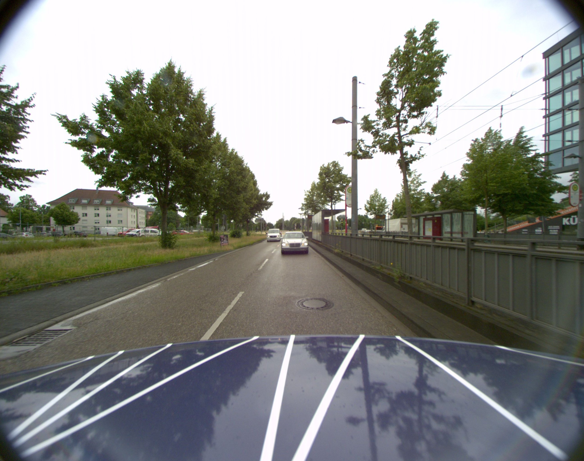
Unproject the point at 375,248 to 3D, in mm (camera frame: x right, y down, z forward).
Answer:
(2428, 467, 6027)

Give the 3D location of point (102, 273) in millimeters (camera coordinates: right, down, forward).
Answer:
(-6912, 1466, 7446)

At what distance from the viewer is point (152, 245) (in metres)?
18.0

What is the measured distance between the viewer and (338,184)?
598 inches

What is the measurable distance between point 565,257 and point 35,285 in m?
19.2

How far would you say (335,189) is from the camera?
14.0 metres

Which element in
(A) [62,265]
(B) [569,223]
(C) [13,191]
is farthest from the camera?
(B) [569,223]

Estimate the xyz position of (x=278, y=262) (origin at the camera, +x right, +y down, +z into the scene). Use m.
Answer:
(-0.74, 1.53, 10.58)

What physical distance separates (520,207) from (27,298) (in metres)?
36.5

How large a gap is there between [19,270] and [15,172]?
10.6 ft

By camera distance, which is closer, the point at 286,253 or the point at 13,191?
the point at 13,191

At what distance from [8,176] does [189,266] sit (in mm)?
6254

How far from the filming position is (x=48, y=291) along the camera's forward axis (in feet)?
18.4

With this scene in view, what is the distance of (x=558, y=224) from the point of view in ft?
99.7

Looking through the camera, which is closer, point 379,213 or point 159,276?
point 159,276

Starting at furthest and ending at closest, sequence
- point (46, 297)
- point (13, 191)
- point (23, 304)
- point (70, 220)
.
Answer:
1. point (70, 220)
2. point (13, 191)
3. point (46, 297)
4. point (23, 304)

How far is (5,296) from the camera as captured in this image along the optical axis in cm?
493

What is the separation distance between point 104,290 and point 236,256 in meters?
7.67

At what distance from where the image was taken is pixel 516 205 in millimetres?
23237

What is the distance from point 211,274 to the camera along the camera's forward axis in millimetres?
8076

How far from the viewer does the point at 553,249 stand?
11.5m

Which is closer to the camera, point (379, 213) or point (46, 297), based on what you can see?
point (46, 297)

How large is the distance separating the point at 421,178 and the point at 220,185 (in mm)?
22997
